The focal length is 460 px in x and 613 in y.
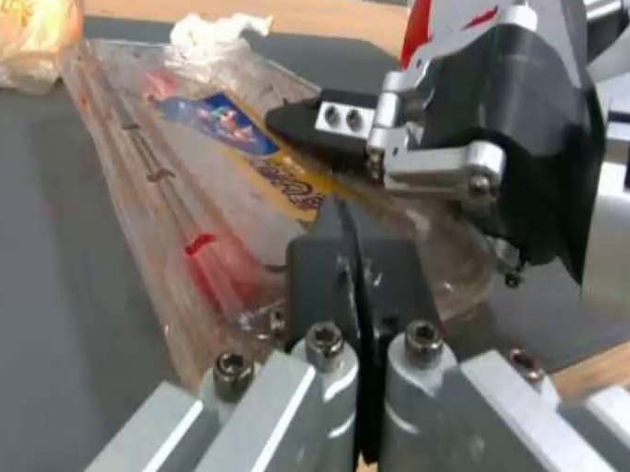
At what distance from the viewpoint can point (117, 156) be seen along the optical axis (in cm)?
19.2

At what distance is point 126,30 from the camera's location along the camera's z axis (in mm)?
367

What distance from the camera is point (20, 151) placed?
8.00 inches

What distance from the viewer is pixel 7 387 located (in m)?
0.120

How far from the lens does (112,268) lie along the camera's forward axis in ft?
0.533

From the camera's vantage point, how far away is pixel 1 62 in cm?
23.2

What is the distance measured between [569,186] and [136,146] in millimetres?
165

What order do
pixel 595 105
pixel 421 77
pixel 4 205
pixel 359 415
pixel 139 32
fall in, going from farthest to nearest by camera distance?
1. pixel 139 32
2. pixel 4 205
3. pixel 421 77
4. pixel 595 105
5. pixel 359 415

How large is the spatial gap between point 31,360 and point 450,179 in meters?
0.125

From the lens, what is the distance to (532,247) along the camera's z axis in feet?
0.470

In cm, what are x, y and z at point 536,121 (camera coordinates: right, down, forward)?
(5.5, -2.2, 11.4)

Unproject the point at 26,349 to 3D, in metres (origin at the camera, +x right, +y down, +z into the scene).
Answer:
(-0.085, 0.025, 0.130)

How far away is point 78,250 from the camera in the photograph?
16.5 cm

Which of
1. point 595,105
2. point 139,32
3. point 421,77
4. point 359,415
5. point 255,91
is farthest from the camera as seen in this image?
point 139,32

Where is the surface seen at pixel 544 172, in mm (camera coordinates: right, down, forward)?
(59, -12, 118)

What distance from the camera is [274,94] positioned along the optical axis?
0.806 ft

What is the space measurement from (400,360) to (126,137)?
16.0 centimetres

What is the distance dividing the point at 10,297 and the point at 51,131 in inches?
4.08

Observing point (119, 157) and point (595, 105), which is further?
point (119, 157)

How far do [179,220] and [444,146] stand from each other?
0.312 ft

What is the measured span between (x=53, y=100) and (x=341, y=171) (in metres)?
0.171

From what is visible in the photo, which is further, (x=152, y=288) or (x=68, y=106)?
(x=68, y=106)

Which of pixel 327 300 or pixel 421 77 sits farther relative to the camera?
pixel 421 77
